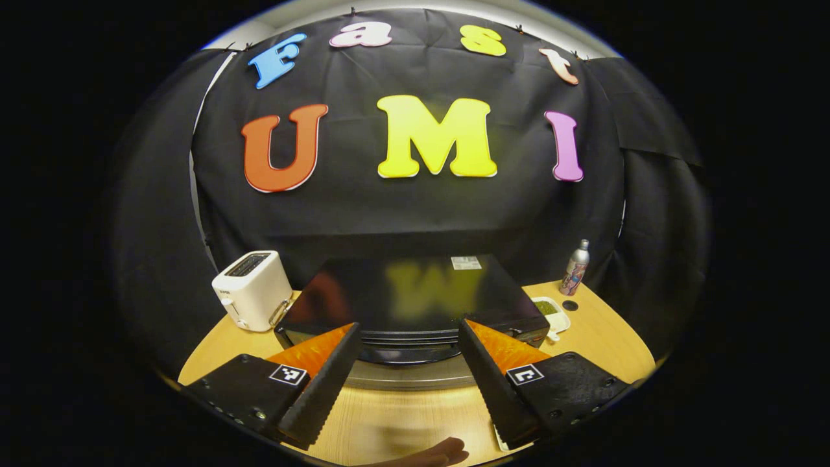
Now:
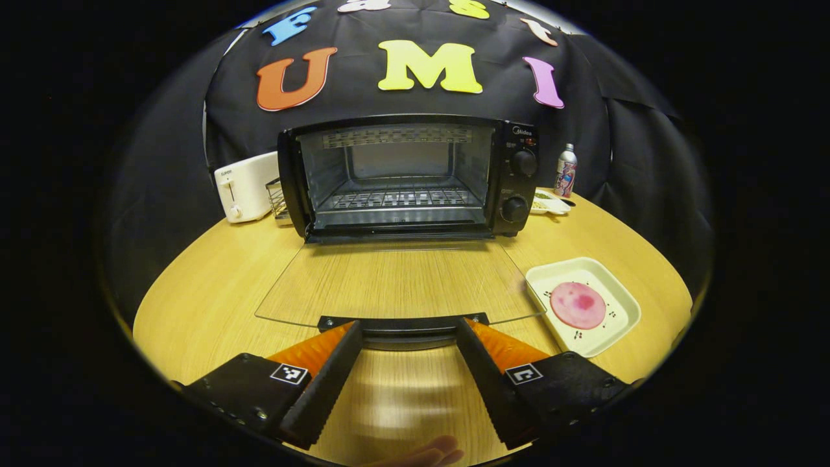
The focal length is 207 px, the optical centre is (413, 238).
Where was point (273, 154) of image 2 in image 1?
[273, 259]
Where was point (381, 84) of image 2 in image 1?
[381, 169]
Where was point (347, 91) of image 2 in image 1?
[343, 176]
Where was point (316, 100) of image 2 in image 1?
[309, 186]
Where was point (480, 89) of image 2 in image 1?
[494, 171]
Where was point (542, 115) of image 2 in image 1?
[558, 191]
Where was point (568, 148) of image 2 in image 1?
[582, 246]
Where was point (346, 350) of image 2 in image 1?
on the gripper
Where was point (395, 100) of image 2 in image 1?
[398, 190]
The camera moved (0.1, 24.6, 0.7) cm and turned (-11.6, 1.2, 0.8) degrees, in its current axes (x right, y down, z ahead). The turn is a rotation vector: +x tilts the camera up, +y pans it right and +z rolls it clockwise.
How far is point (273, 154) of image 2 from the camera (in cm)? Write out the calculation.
Same point in image 1: (273, 259)
Lens distortion: too large to triangulate
Depth by eye ≈ 42.9 cm
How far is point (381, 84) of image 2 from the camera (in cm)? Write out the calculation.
Same point in image 1: (381, 169)
Lens distortion: too large to triangulate
Depth by eye ≈ 50.3 cm
